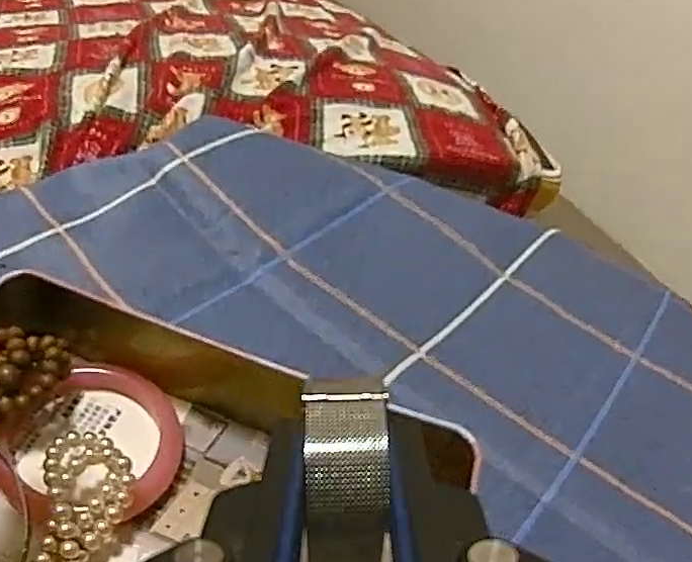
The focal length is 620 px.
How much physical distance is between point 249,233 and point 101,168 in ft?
0.35

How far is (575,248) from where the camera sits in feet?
1.32

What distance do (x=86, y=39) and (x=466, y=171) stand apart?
38.9 cm

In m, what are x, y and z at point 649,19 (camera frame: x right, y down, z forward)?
(0.700, -0.603, 1.216)

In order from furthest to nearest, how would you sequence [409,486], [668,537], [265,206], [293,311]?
[265,206]
[293,311]
[668,537]
[409,486]

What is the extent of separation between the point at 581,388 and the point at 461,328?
72 mm

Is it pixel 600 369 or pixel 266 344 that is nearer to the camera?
pixel 266 344

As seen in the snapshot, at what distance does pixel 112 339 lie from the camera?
24.1cm

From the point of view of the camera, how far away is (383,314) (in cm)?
32.4

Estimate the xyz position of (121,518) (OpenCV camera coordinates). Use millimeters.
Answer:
(-78, 83, 195)

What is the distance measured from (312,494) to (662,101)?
142.5 cm

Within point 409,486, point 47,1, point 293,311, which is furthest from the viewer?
point 47,1

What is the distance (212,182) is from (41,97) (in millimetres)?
191

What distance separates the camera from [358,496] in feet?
0.37

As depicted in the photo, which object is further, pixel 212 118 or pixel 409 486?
pixel 212 118

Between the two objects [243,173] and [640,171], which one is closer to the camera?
[243,173]

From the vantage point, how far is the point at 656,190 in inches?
52.12

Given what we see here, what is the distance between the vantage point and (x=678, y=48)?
1171mm

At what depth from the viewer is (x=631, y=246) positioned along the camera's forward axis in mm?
1424

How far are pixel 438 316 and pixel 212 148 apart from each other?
0.17 m

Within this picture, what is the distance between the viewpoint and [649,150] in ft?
4.31

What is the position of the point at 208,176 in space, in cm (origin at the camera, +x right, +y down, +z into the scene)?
(-8.2, -6.3, 36.4)

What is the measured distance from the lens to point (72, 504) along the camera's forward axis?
0.19m
